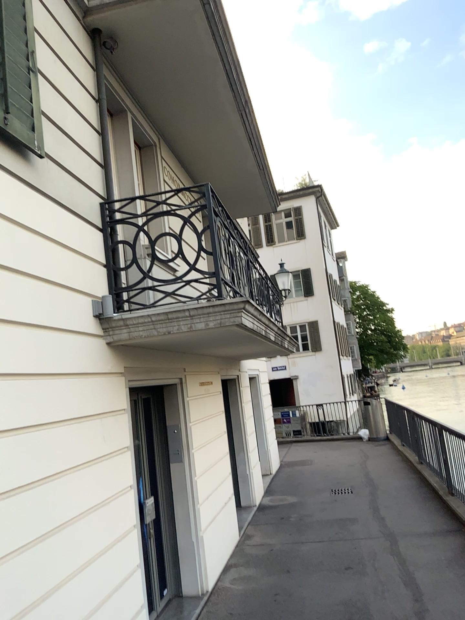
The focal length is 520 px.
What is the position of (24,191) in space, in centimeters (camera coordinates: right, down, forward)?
(-117, -65, 289)

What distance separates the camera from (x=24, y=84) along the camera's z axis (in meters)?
2.78

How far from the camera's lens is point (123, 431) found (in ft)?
12.3

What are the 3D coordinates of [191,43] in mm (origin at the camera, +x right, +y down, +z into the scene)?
(-368, -2314, 4520)

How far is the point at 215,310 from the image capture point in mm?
3518

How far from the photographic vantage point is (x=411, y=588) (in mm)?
4723

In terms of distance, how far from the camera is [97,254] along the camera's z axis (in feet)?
12.4

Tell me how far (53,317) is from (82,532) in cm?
126

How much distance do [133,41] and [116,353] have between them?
2.74 metres

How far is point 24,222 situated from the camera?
2850 mm

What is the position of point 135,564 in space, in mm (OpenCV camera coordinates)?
(-701, 1835, 3703)

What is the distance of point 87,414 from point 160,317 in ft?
2.66

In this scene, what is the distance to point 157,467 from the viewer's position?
4945 mm

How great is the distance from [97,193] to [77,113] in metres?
0.58

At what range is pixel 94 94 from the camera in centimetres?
414

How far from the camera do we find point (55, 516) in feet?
8.97
